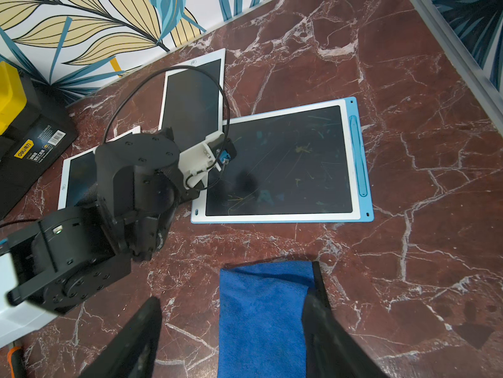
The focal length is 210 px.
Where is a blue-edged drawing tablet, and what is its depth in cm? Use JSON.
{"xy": [295, 176], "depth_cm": 34.4}
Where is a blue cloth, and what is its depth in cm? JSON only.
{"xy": [263, 290], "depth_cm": 29.4}
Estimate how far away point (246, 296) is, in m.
0.302
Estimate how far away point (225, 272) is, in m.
0.327
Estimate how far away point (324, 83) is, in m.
0.374
